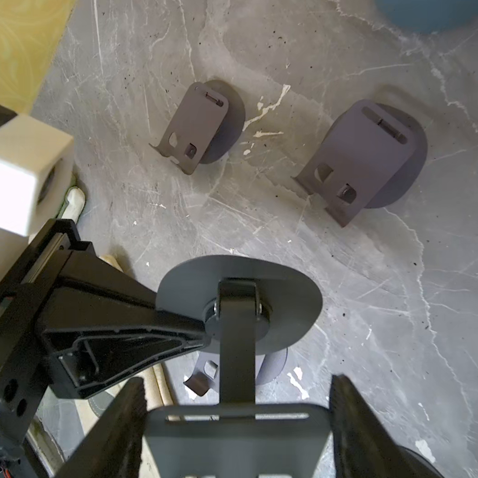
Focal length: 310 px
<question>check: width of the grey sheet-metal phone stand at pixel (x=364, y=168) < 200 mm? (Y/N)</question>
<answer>Y.</answer>
